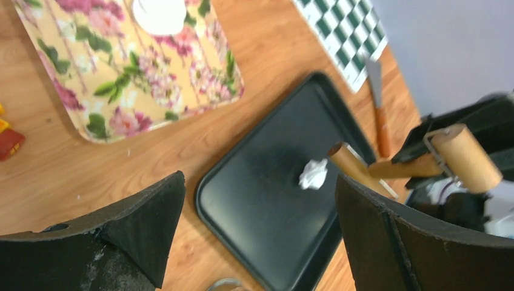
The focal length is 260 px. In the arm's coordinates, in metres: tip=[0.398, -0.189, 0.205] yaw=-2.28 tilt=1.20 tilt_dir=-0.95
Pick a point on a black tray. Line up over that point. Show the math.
Black tray: at (272, 219)
Where the gripper would land: (170, 194)
Error right in the image ≈ 0.152 m
Error up in the image ≈ -0.029 m
Image right, in the arm's axes = (cos(yaw), sin(yaw)) = (cos(-2.28), sin(-2.28)) = (-0.651, -0.759)
Image up, in the arm's axes = (-sin(yaw), cos(yaw)) = (0.759, -0.651)
Move = error right × image right + error up × image up = 0.152 × (-0.651, -0.759) + (-0.029) × (0.759, -0.651) = (-0.121, -0.096) m
Goal = tip + move = (0.398, -0.189) + (-0.121, -0.096) = (0.277, -0.285) m
Length of the move = √((-0.121)² + (-0.096)²) = 0.154 m
Already lined up (within 0.02 m)? 0.154 ≥ 0.02, so no
